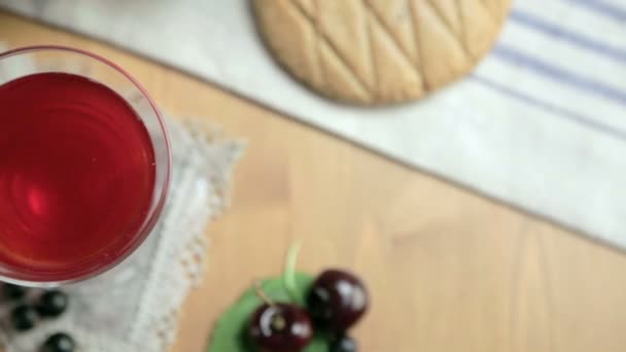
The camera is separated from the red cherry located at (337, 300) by 408 mm.
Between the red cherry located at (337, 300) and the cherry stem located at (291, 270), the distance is 25 mm.
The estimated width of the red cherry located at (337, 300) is 23 mm.
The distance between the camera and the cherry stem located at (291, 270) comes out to 422 mm.
